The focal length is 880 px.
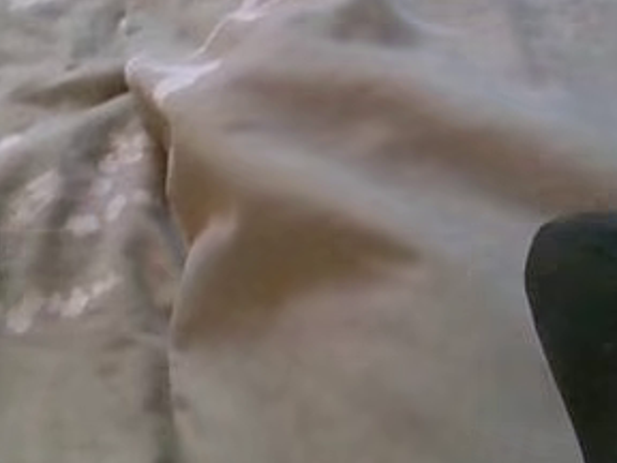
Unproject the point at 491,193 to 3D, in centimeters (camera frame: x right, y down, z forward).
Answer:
(5.4, -1.1, 26.5)

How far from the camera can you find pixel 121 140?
0.38 m

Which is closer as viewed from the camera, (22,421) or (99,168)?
(22,421)

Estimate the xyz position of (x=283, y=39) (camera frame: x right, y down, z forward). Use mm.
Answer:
(-9, -66, 297)

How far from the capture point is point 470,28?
314 millimetres

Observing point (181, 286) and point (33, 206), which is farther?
point (33, 206)

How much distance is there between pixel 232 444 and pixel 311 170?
0.09m

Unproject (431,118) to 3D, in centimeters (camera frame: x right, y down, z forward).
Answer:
(3.8, -3.5, 27.5)

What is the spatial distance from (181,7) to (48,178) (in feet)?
0.32

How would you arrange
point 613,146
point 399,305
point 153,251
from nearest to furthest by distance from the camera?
point 399,305 → point 613,146 → point 153,251

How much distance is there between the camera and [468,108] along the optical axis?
28.0 centimetres

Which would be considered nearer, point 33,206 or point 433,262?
point 433,262

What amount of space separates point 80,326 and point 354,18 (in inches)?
6.09

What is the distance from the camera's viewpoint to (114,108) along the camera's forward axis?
0.39 m

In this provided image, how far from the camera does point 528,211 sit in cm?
26.2

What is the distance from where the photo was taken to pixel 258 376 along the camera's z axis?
265 millimetres

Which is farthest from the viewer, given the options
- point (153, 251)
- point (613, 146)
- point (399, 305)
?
point (153, 251)

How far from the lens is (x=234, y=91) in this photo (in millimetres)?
288

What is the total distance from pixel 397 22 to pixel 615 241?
0.23 m

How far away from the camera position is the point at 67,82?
0.40 metres

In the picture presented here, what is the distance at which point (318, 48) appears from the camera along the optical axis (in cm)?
29.2

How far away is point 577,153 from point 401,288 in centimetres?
7.7

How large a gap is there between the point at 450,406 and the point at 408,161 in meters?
0.08
